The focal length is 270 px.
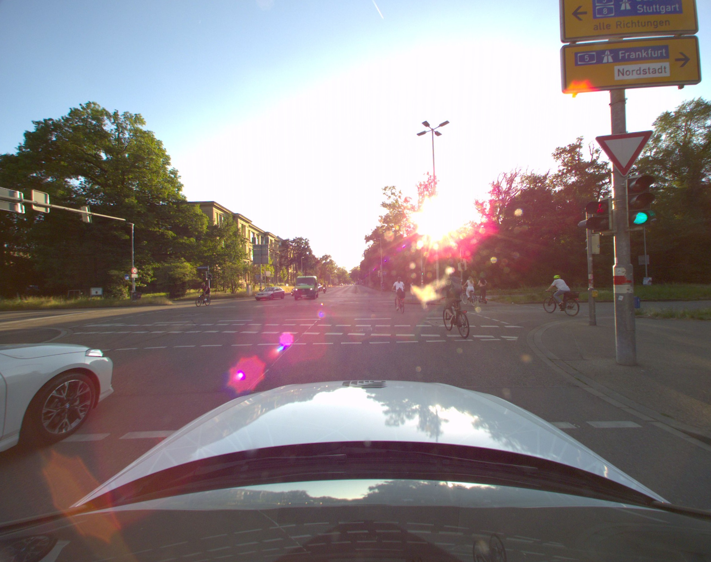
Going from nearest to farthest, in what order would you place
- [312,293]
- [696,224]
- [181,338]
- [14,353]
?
[14,353] → [181,338] → [312,293] → [696,224]

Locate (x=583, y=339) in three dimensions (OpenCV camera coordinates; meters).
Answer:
(5.46, 1.45, 6.52)

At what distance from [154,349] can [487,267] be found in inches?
1420

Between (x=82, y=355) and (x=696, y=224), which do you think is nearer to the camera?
(x=82, y=355)

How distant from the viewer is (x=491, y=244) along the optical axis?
42927 mm

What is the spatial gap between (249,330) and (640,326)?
39.6 ft

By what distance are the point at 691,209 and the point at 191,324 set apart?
52.4 m

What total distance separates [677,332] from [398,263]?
113 ft

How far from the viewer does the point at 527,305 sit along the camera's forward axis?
50.5 feet

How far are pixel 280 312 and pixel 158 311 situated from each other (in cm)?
882

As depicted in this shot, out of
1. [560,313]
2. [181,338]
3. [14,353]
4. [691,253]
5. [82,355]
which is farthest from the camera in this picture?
[691,253]

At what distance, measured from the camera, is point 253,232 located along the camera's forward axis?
66.7m

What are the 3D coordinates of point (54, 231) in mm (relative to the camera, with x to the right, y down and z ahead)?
(-34582, -5399, 30126)

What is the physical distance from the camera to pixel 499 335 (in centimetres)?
727

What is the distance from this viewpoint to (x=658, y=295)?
16990mm

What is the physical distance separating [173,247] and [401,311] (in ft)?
128

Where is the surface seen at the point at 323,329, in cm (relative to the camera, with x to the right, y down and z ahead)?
(-124, 165, 896)

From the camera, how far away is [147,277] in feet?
116

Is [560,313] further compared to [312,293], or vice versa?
[312,293]

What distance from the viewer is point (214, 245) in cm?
3725

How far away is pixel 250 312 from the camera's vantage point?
1478 cm

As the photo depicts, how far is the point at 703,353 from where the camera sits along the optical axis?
5006 mm
